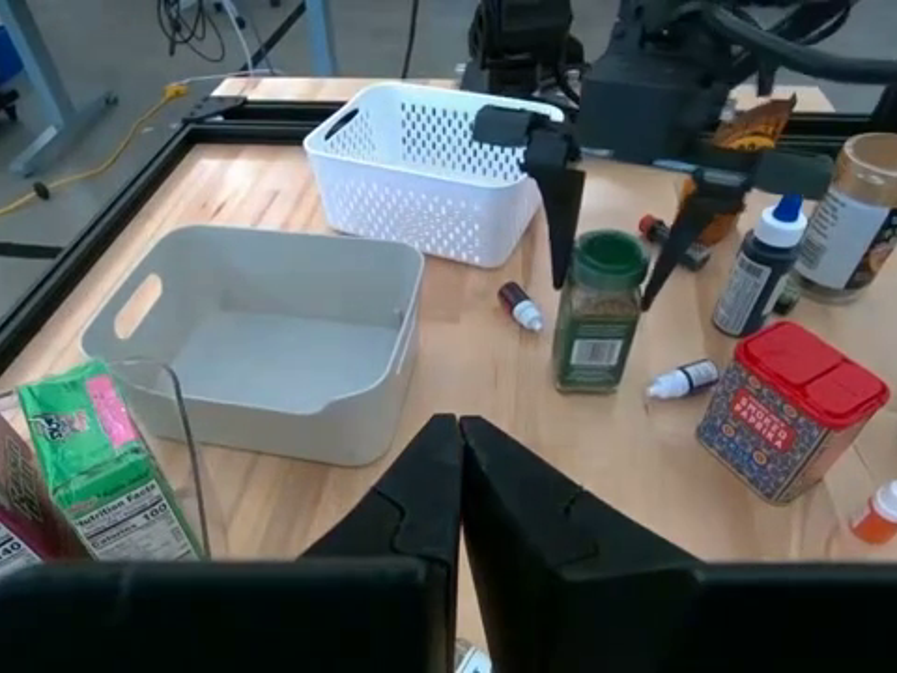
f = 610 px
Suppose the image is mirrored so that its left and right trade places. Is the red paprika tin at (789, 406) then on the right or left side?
left
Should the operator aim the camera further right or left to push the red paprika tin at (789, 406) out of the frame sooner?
left
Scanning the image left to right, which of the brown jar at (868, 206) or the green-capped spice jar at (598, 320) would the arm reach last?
the brown jar
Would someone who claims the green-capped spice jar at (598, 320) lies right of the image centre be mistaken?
no
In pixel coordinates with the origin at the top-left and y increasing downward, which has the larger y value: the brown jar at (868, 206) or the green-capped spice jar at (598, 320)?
the green-capped spice jar
